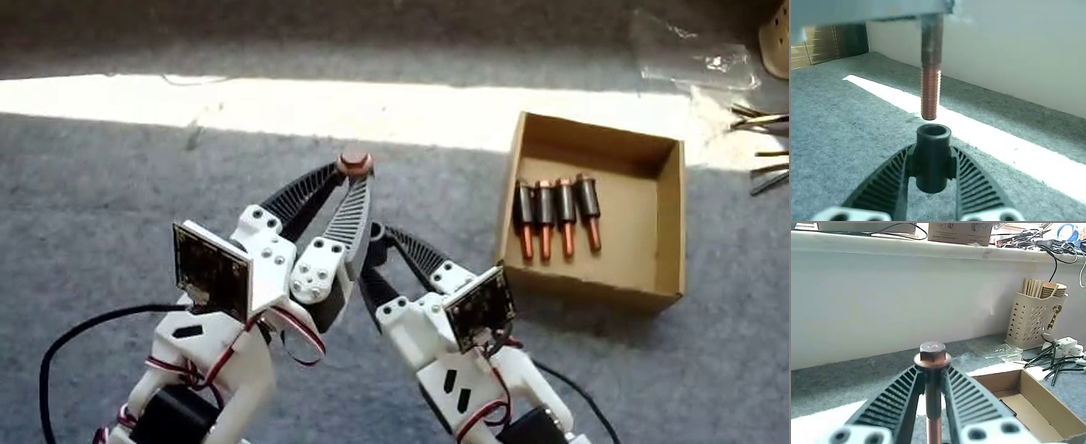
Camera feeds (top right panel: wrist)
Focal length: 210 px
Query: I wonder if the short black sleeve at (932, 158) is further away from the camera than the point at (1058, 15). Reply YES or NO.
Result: NO
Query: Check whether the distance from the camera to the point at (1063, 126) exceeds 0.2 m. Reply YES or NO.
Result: YES
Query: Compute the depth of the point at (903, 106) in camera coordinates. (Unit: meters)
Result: 0.419
